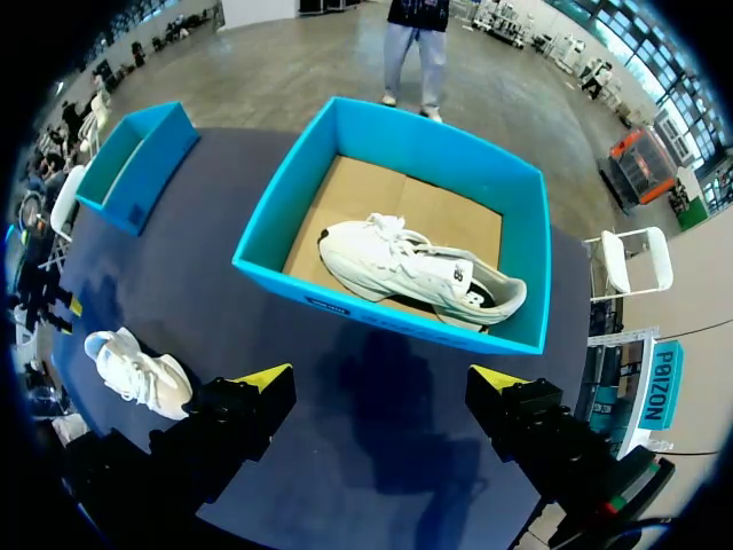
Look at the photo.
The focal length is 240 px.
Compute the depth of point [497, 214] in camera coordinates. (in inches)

17.2 inches

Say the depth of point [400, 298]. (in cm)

37.1 centimetres

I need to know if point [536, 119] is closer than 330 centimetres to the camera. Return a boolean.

true

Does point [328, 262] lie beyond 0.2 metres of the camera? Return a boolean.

true

